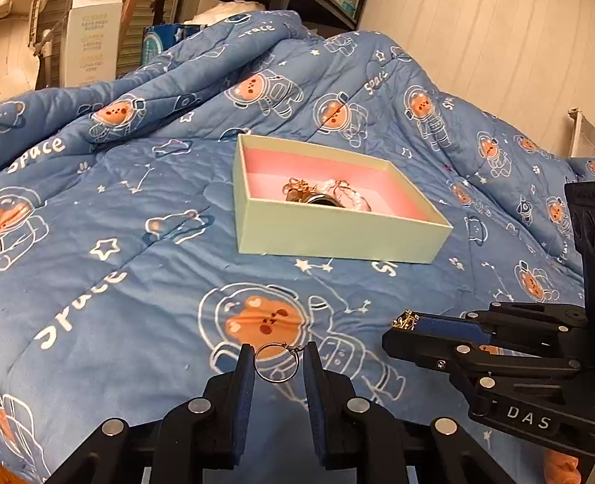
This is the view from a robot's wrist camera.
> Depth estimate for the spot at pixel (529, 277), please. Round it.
0.34 m
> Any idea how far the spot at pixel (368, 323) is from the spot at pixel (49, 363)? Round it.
0.20 m
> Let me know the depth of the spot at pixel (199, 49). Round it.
0.42 m
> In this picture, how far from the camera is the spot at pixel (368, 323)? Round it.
0.19 m
